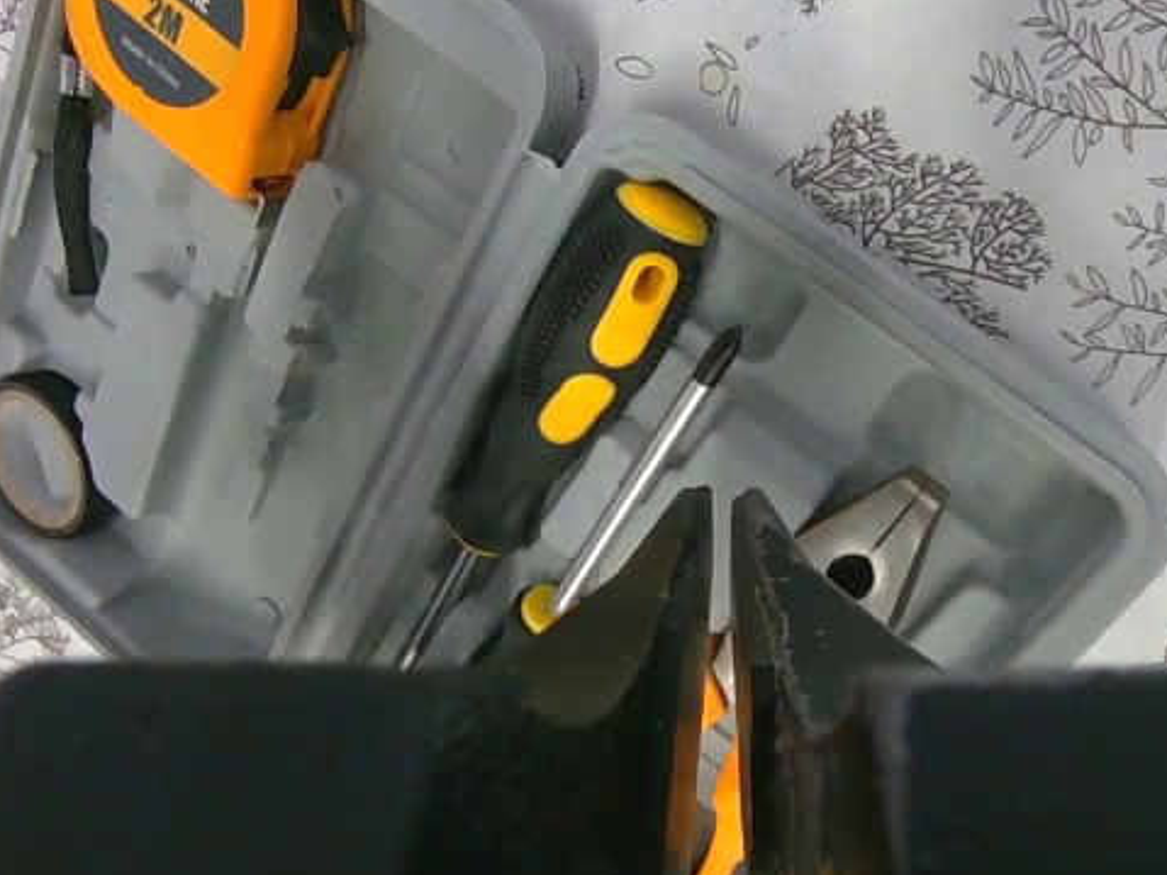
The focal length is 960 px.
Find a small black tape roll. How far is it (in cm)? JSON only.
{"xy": [35, 452], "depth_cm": 25.4}
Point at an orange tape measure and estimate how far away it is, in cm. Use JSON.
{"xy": [193, 3], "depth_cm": 18.3}
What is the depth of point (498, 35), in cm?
17.3
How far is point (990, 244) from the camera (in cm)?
16.8
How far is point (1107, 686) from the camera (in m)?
0.03
